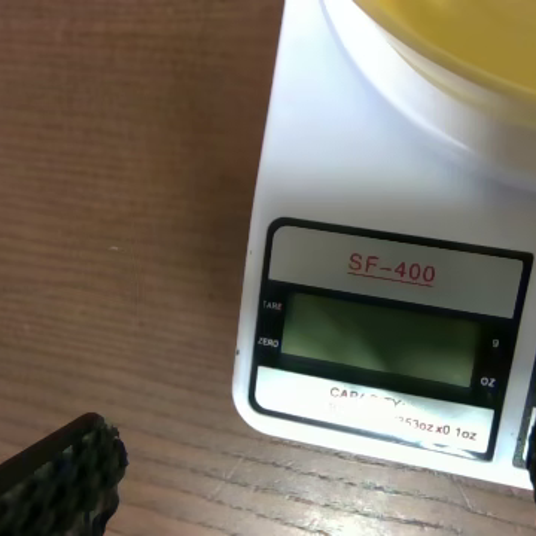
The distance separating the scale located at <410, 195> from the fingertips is 0.06 meters.
